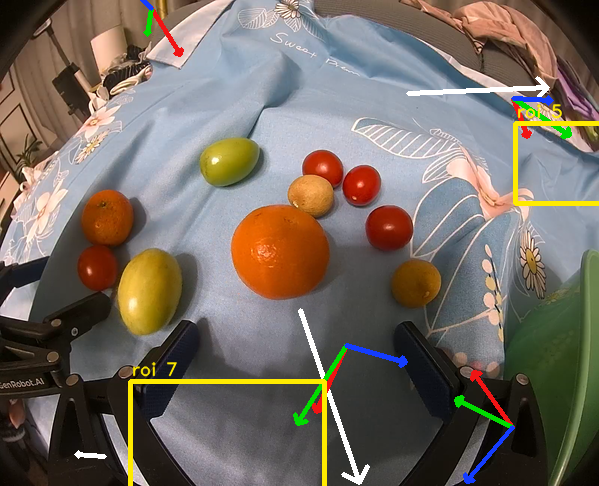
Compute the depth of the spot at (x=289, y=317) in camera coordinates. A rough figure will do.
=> 114 mm
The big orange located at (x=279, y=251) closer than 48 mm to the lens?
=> no
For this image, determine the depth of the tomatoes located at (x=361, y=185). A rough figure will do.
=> 135 mm
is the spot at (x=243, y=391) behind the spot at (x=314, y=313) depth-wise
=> no
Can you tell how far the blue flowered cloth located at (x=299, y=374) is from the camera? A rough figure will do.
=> 99 mm
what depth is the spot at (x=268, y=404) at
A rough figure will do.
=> 91 mm
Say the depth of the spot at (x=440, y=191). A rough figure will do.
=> 135 mm
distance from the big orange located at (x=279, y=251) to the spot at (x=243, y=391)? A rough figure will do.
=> 68 mm
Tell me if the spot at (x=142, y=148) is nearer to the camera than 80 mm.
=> no
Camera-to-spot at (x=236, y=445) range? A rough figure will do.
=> 77 mm
